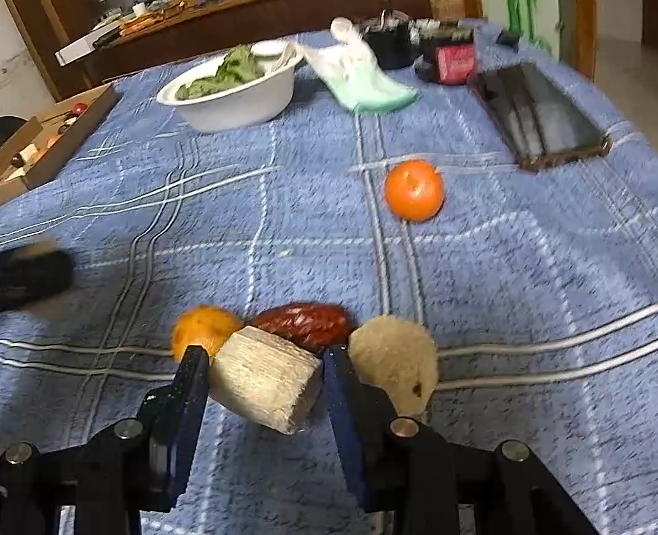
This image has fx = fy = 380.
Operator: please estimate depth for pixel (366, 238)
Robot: 20.9 centimeters
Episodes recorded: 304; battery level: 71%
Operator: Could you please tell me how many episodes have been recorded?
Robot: 304 episodes
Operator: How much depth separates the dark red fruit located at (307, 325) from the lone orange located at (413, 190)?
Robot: 4.4 centimeters
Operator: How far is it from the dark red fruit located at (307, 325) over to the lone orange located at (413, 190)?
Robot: 9.5 centimeters
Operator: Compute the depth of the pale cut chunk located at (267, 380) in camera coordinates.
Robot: 10.7 centimeters
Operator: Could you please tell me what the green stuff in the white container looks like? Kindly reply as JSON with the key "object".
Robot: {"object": "leafy greens"}
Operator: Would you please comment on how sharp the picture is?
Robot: Somewhat soft and grainy
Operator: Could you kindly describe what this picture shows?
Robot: A two-fingered gripper reaches toward a pale cut chunk among several fruit-like items on a blue patterned cloth, with a bowl, a box and other objects further back.
